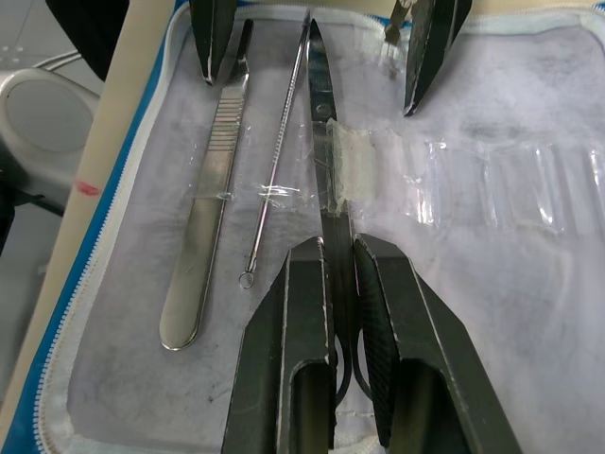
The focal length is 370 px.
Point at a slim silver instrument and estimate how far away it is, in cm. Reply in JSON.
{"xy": [185, 298], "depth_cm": 10.8}
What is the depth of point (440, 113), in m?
0.13
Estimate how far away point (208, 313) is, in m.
0.11
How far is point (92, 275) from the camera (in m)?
0.11
